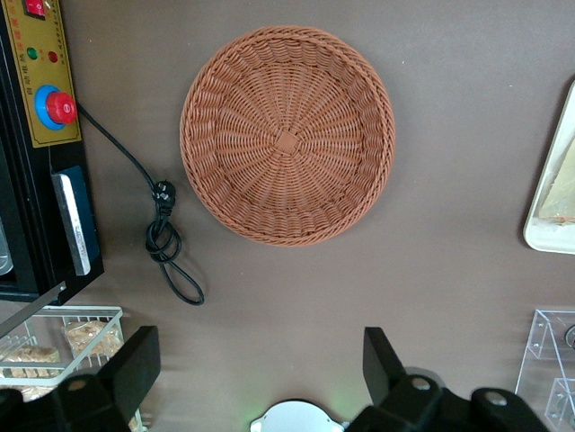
What's the additional depth of the surface at x=436, y=319 compared with the basket at x=287, y=135? A rough figure will do. Answer: 99 mm
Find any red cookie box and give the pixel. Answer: not found
